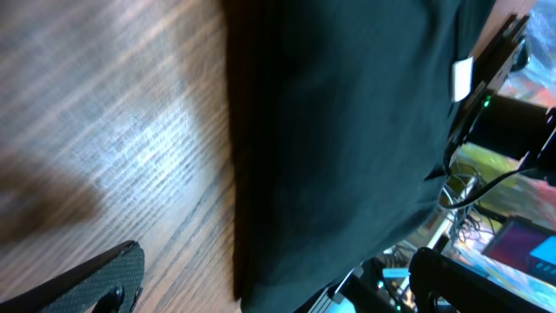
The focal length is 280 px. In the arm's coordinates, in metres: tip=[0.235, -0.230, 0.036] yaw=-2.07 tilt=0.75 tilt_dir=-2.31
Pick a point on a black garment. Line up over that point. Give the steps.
Black garment: at (361, 55)
Going straight down, the gripper lands at: (200, 182)
Gap right in the picture: about 0.055 m
Gap up in the picture: about 0.054 m
Picture right, in the arm's axes = (cos(yaw), sin(yaw)) = (cos(-2.07), sin(-2.07)) = (-0.479, -0.878)
Picture up, in the arm's axes = (-sin(yaw), cos(yaw)) = (0.878, -0.479)
Move = gap right * picture right + gap up * picture up = 0.055 * (-0.479, -0.878) + 0.054 * (0.878, -0.479) = (0.021, -0.074) m
Target = tip + move = (0.235, -0.230) + (0.021, -0.074) = (0.256, -0.304) m
Distance to move = sqrt(0.021^2 + (-0.074)^2) = 0.077 m
Lined up before the move (within 0.02 m)? 0.077 >= 0.02, so no
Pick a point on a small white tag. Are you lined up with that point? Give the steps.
Small white tag: at (462, 68)
Going straight down, the gripper lands at: (200, 182)
Gap right in the picture: about 0.187 m
Gap up in the picture: about 0.022 m
Picture right, in the arm's axes = (cos(yaw), sin(yaw)) = (cos(-2.07), sin(-2.07)) = (-0.479, -0.878)
Picture up, in the arm's axes = (-sin(yaw), cos(yaw)) = (0.878, -0.479)
Move = gap right * picture right + gap up * picture up = 0.187 * (-0.479, -0.878) + 0.022 * (0.878, -0.479) = (-0.070, -0.175) m
Target = tip + move = (0.235, -0.230) + (-0.070, -0.175) = (0.165, -0.405) m
Distance to move = sqrt((-0.070)^2 + (-0.175)^2) = 0.188 m
Lined up (within 0.02 m)? 0.188 >= 0.02, so no
